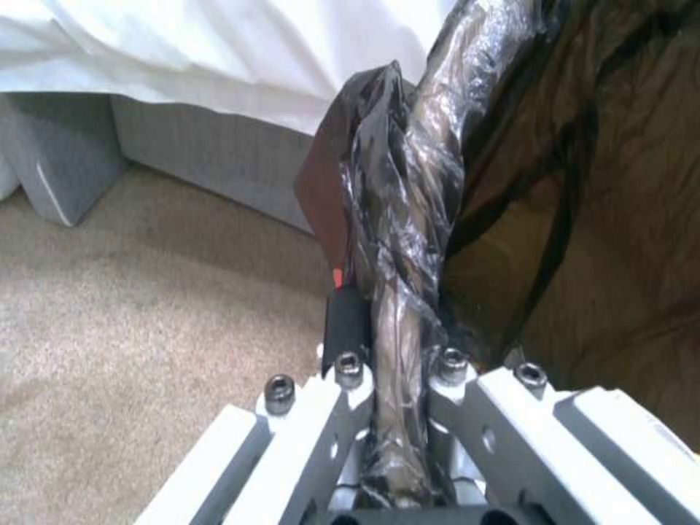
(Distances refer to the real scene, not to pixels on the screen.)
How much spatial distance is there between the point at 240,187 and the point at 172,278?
16.2cm

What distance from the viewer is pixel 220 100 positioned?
0.406 meters

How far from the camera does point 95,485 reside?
41.4 centimetres

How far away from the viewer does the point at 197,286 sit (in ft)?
1.848

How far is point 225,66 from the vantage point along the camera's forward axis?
364mm

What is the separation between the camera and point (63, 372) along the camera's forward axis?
46.9 cm

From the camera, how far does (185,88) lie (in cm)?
40.1

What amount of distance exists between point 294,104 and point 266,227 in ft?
0.939

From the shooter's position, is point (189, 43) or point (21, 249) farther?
point (21, 249)

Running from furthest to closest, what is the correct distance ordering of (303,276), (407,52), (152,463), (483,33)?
1. (303,276)
2. (152,463)
3. (407,52)
4. (483,33)

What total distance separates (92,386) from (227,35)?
15.03 inches

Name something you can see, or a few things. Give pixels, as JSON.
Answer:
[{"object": "dark bag liner", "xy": [398, 240]}]

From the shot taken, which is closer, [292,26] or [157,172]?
[292,26]

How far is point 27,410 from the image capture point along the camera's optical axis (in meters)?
0.441

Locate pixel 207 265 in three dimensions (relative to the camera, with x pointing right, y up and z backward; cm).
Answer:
(-23.2, 0.0, -58.4)

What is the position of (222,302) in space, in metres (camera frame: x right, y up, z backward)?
(-0.198, -0.044, -0.557)

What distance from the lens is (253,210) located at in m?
0.658

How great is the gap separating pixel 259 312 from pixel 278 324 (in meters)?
0.034
